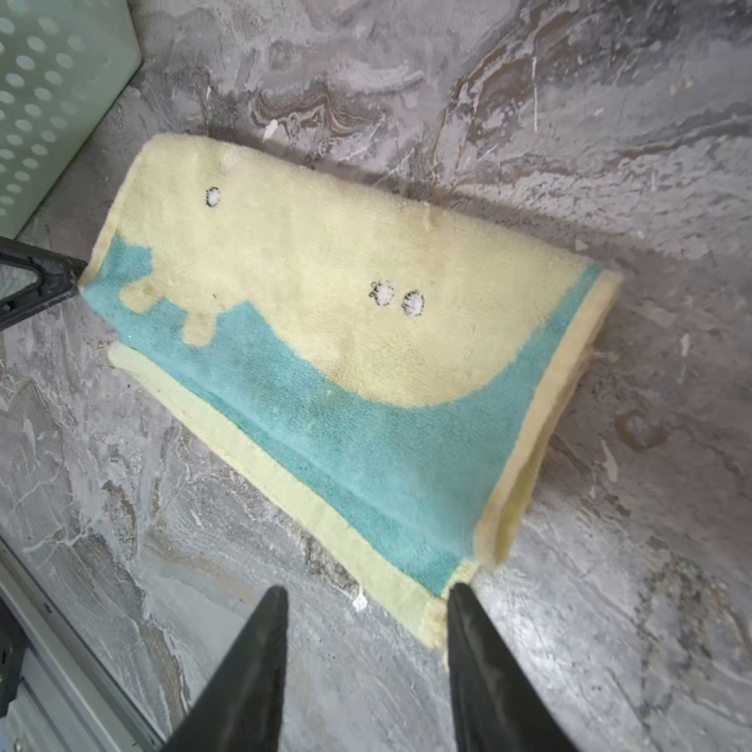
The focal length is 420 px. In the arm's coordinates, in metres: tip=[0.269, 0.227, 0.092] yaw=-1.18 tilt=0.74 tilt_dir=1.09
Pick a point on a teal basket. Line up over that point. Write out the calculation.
Teal basket: pixel (26, 66)
Spot straight below the gripper: (445, 541)
Error right in the picture ≈ -0.252 m
Error up in the picture ≈ 0.238 m
Picture right, in the arm's axes = (cos(yaw), sin(yaw)) = (cos(-1.18), sin(-1.18)) = (0.381, -0.925)
Picture up, in the arm's axes = (-sin(yaw), cos(yaw)) = (0.925, 0.381)
Move = error right × picture right + error up × picture up = -0.252 × (0.381, -0.925) + 0.238 × (0.925, 0.381) = (0.124, 0.324) m
New position = tip + move = (0.269, 0.227) + (0.124, 0.324) = (0.393, 0.551) m
Distance to move = √(0.124² + 0.324²) = 0.347 m
Already lined up (within 0.02 m)? 0.347 ≥ 0.02, so no
